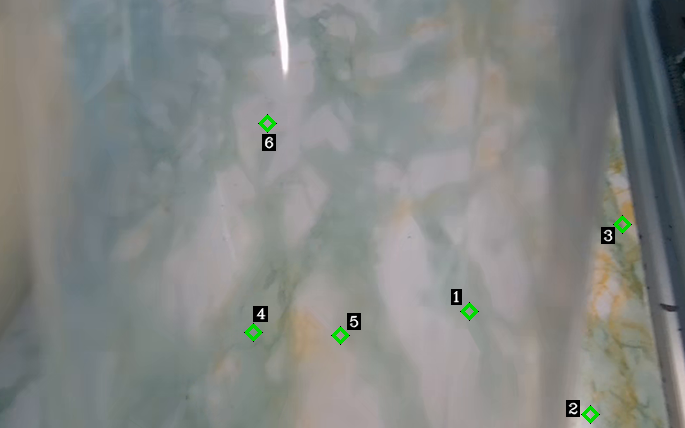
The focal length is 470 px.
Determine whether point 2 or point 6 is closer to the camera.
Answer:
Point 2
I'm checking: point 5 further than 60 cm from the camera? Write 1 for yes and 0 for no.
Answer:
0
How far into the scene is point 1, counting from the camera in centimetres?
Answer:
27.7 cm
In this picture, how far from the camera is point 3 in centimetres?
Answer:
31.3 cm
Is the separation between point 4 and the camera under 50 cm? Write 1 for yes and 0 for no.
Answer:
1
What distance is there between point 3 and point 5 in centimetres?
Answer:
18.4 cm
